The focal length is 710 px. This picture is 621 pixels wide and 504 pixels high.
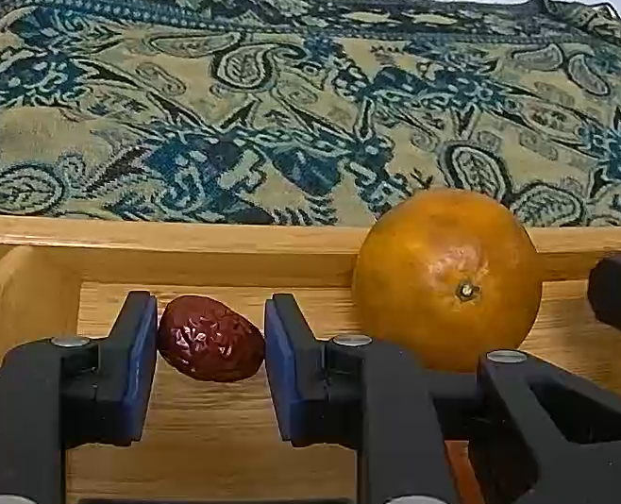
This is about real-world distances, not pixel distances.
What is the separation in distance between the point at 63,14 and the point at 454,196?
0.836 feet

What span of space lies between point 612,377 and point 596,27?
1.179 feet

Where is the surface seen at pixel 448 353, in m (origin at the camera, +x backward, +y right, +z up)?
(-0.184, 0.037, -0.027)

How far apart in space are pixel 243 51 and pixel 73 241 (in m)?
0.20

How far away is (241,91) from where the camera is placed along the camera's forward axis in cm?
32.9

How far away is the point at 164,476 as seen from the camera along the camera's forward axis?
173 millimetres

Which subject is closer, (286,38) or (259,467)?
(259,467)

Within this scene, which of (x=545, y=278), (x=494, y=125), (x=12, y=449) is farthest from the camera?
(x=494, y=125)

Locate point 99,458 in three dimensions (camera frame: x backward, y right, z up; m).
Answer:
(-0.172, -0.053, -0.055)

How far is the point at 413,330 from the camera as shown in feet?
0.60

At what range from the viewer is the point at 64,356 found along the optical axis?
98 mm

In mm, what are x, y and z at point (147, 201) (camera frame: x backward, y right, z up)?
(-255, -60, 18)

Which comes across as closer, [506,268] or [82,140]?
[506,268]

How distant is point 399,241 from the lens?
187 millimetres

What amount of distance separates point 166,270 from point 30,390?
0.416 feet

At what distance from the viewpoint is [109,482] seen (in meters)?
0.17

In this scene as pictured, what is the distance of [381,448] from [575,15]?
0.50 metres

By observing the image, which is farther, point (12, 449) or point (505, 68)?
point (505, 68)

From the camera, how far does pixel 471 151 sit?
0.32 meters

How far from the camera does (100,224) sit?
20.6 cm

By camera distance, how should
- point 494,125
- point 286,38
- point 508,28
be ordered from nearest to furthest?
point 494,125 → point 286,38 → point 508,28

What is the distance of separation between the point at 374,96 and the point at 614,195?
0.427ft

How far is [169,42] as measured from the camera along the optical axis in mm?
357
